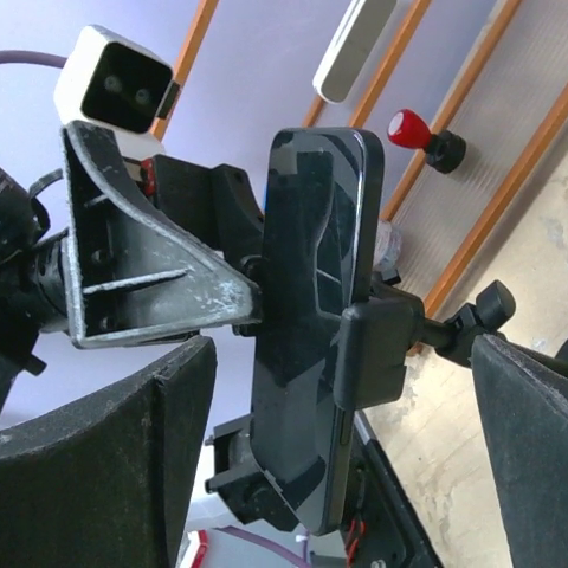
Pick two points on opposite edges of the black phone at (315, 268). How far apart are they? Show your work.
Physical span ≈ 14.2 cm
Opposite edges: (290, 506), (330, 128)
Apparent span = sqrt((330 - 290)^2 + (506 - 128)^2) = 380 px
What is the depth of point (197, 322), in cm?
20.1
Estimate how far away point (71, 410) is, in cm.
9.0
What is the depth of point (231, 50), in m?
0.55
